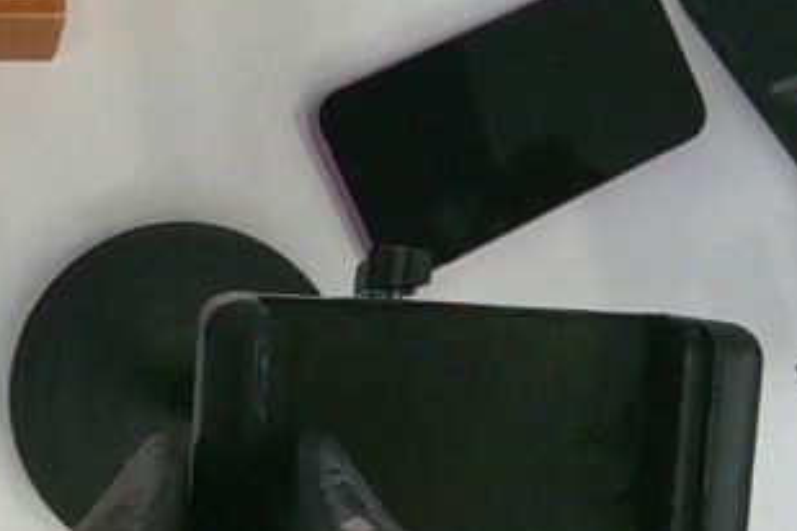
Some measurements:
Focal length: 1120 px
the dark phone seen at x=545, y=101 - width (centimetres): 6.8
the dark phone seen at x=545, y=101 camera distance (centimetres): 39.8
